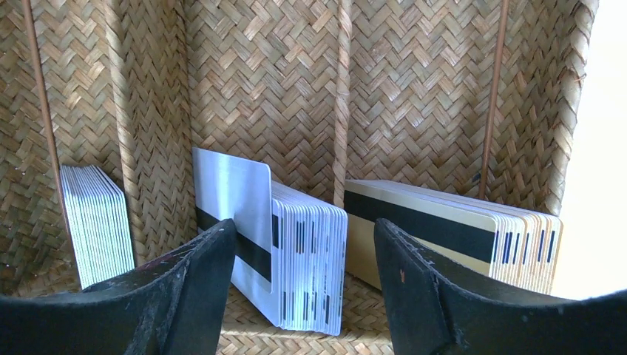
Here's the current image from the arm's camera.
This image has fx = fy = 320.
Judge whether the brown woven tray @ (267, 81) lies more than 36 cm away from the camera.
Nope

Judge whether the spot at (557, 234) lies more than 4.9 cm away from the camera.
Yep

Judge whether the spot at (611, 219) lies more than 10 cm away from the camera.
Yep

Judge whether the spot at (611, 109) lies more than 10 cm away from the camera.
Yep

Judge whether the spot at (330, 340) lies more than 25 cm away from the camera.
Nope

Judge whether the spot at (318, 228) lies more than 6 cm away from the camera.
Yep

